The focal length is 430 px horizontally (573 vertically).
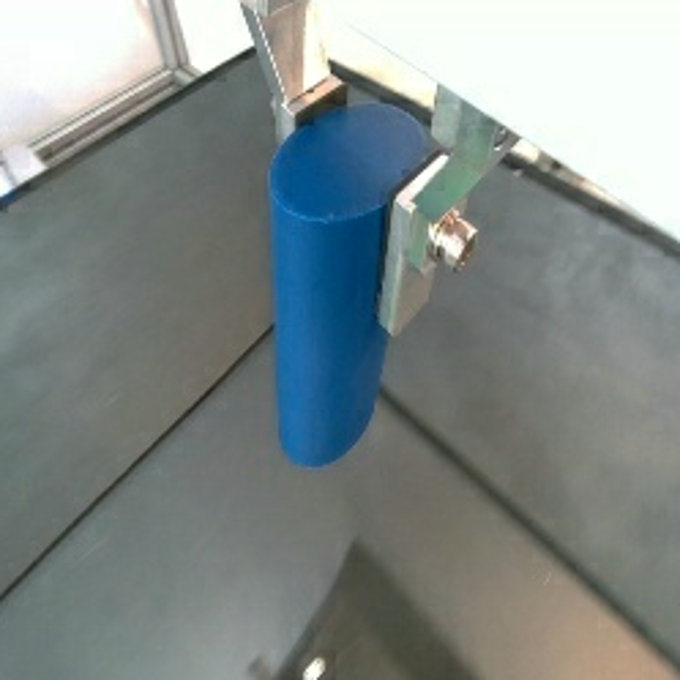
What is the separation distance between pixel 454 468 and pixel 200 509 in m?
0.246

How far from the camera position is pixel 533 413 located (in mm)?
381

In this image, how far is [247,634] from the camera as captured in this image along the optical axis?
1.139ft

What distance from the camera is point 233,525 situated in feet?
1.289

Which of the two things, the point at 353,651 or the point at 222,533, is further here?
the point at 222,533

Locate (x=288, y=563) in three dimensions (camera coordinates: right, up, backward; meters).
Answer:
(-0.046, -0.149, -0.375)

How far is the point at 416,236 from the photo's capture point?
0.111m

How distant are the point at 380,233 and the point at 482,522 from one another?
1.081ft

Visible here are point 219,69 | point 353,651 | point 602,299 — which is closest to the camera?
point 353,651

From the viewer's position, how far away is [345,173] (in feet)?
0.393

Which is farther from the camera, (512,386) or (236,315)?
(236,315)

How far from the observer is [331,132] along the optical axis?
0.130 m

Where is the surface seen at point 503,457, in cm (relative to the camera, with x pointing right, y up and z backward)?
(14.9, -8.0, -39.1)

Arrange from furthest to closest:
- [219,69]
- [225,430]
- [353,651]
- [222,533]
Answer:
[219,69]
[225,430]
[222,533]
[353,651]

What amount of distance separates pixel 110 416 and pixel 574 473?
0.426 metres

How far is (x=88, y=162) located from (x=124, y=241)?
0.063 meters

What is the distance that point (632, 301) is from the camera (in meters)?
0.350

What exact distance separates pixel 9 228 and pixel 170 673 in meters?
0.318

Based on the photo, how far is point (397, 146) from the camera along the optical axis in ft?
0.423

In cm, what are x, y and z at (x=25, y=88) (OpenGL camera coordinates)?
(-54.9, 33.0, -72.8)

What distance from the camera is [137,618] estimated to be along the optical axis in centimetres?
35.4

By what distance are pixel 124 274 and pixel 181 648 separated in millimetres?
264

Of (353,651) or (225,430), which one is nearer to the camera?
(353,651)
